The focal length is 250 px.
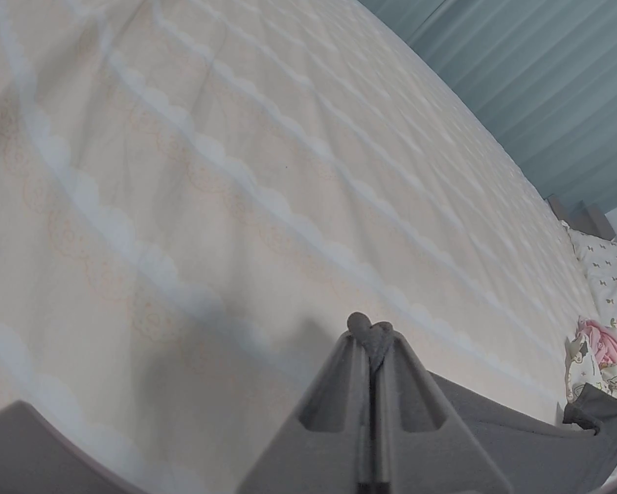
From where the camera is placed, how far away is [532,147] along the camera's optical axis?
36.89 inches

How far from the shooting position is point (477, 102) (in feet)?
3.070

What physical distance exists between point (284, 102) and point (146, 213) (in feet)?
0.509

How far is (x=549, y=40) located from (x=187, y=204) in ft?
4.821

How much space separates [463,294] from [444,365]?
8.4cm

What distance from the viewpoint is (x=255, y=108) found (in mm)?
191

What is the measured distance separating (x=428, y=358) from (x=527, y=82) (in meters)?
1.369

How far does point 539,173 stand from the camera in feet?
3.323

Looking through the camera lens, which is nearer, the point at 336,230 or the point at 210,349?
the point at 210,349

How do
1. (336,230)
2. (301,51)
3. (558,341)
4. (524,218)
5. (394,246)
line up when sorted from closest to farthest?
(336,230) < (394,246) < (301,51) < (558,341) < (524,218)

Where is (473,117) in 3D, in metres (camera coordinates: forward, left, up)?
(0.726, -0.599, 0.473)

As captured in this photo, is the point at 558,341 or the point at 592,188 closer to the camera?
the point at 558,341

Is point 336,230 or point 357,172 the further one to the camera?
point 357,172

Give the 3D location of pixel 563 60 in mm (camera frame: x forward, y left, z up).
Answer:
(572, -1129, 825)

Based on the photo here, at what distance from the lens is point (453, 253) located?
0.248m

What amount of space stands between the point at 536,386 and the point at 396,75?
0.593m

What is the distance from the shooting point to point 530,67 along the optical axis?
685 mm

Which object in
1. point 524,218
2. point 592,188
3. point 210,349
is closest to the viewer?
point 210,349

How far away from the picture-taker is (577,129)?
73.5 cm

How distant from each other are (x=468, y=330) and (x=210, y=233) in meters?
0.228

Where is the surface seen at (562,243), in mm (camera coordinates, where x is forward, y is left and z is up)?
(690, -985, -32)

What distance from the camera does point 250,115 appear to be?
185 mm

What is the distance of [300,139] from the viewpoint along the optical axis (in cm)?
20.2
